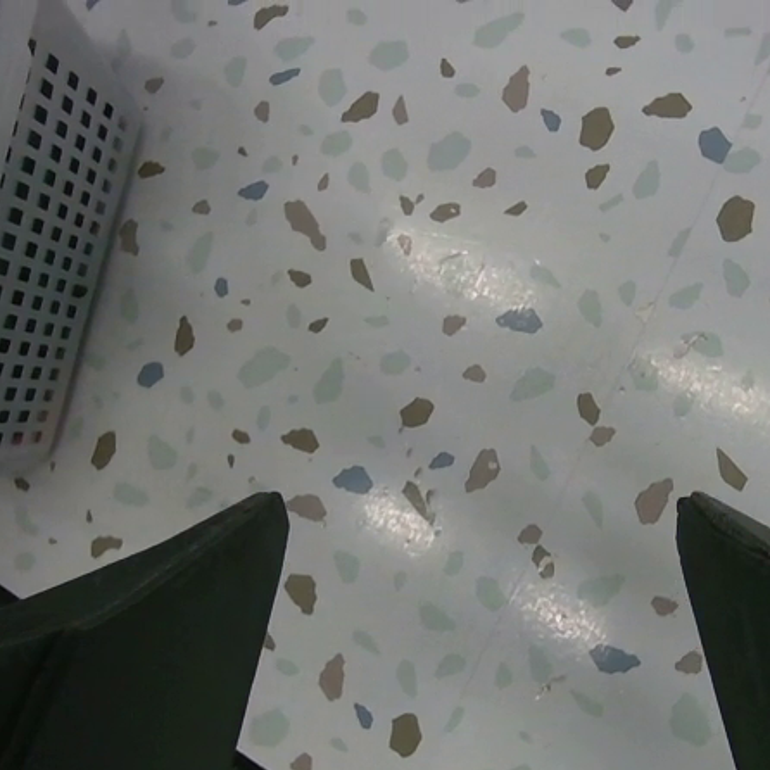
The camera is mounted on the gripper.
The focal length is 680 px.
In the gripper's forward direction, the gap from the tips to the white basket at (21, 294) measures 14 centimeters.
